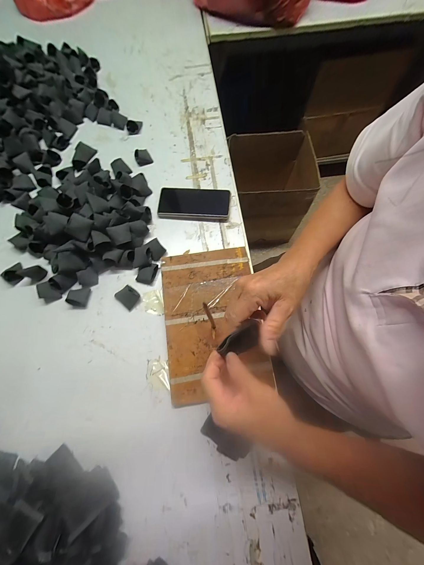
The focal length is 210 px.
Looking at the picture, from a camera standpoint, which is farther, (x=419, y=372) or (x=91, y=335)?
(x=91, y=335)

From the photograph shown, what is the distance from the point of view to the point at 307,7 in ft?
2.241

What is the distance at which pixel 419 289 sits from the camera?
0.186m

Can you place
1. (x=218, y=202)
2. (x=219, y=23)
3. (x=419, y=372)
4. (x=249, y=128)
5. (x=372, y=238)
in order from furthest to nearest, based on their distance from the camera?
(x=249, y=128)
(x=219, y=23)
(x=218, y=202)
(x=372, y=238)
(x=419, y=372)

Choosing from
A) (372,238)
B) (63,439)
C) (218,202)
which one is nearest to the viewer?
(372,238)

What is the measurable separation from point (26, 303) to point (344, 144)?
161.6 centimetres

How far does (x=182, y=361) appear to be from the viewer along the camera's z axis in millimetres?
378

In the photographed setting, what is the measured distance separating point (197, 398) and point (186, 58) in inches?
35.96

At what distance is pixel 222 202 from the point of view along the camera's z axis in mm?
483

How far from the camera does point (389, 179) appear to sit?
0.665ft

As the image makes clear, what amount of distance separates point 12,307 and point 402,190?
2.148 feet

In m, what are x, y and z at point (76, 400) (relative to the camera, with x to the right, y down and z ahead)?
(-0.238, 0.207, 0.373)

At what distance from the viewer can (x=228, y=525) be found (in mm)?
317

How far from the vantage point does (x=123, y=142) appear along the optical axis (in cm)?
55.6

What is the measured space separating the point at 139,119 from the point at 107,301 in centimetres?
50.2

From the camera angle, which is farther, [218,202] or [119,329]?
[218,202]

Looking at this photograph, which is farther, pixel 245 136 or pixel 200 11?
pixel 245 136

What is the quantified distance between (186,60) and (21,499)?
3.452 ft

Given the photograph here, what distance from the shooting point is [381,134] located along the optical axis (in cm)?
25.0

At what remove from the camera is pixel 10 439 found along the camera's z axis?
352mm

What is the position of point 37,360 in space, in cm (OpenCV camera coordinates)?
(-32.6, 14.6, 39.6)

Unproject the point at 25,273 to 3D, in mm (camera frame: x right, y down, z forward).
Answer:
(-372, -18, 425)

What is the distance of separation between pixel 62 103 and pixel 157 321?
0.625 meters
